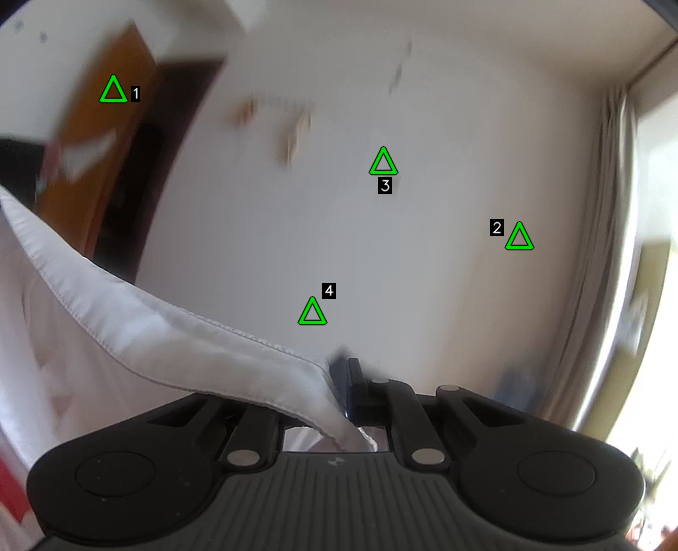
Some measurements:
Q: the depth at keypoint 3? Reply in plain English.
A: The estimated depth of keypoint 3 from the camera is 1.67 m.
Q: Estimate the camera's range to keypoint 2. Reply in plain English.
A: Relative to the camera, keypoint 2 sits at a depth of 1.57 m.
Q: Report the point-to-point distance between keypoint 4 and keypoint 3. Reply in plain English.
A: The distance separating keypoint 4 and keypoint 3 is roughly 0.92 m.
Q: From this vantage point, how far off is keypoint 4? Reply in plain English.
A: The z-distance from the camera to keypoint 4 is 1.73 m.
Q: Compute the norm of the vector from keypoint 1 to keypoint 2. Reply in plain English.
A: Straight-line distance, keypoint 1 to keypoint 2: 3.05 m.
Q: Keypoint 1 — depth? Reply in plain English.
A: The photo places keypoint 1 at a depth of 1.63 m.
